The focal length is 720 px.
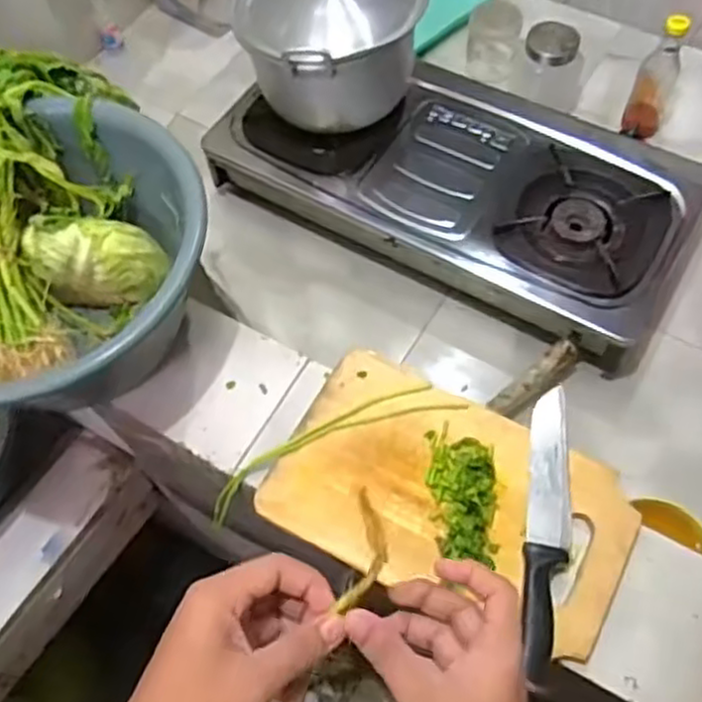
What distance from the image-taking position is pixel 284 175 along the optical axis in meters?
1.097

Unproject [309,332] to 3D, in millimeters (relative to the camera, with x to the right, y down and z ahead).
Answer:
(-59, -26, 1031)

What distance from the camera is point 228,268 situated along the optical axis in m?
1.139

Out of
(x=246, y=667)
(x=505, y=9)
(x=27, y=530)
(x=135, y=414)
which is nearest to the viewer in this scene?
(x=246, y=667)

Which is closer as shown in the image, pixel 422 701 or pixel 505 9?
pixel 422 701

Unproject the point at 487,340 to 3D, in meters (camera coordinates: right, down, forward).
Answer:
(0.209, -0.016, 1.105)

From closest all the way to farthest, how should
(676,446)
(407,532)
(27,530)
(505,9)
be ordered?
(407,532) < (27,530) < (676,446) < (505,9)

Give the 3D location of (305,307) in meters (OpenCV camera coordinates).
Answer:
(-0.068, -0.065, 1.093)

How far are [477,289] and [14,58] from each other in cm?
63.5

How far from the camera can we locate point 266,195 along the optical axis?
110.6cm

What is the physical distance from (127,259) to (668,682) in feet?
1.899

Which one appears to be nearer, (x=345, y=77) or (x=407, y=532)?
(x=407, y=532)

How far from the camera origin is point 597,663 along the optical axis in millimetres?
559

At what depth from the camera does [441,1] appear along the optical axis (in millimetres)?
1355

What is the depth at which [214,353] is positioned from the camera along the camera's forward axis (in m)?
0.708

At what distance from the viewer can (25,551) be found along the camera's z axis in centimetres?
79.2

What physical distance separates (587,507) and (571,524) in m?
0.020

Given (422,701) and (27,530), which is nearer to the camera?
(422,701)

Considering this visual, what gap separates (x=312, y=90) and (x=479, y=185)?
27.5cm

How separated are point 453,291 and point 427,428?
46.7cm

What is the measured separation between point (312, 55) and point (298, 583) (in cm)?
71.7

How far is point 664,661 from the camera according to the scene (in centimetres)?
55.5

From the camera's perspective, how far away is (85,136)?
68.7cm
